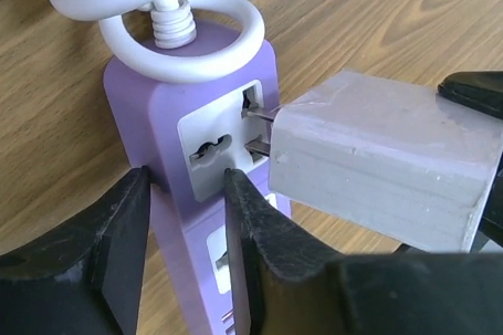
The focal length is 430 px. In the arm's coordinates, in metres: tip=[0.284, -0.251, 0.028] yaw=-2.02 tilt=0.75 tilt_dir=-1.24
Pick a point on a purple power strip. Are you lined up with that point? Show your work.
Purple power strip: pixel (149, 107)
Where the gripper would land if lowered vertically: (186, 174)
Error right in the picture ~ -0.016 m
Error up in the picture ~ 0.031 m
Picture right, in the arm's axes = (cos(yaw), sin(yaw)) = (cos(-2.02), sin(-2.02)) = (-0.434, -0.901)
Picture up, in the arm's axes = (-sin(yaw), cos(yaw)) = (0.901, -0.434)
Move = error right * picture right + error up * picture up = -0.016 * (-0.434, -0.901) + 0.031 * (0.901, -0.434) = (0.035, 0.001) m
Goal = tip + move = (0.284, -0.251) + (0.035, 0.001) = (0.319, -0.250) m
Length of the move = sqrt(0.035**2 + 0.001**2) = 0.035 m
Lined up (within 0.02 m)? 0.035 >= 0.02, so no
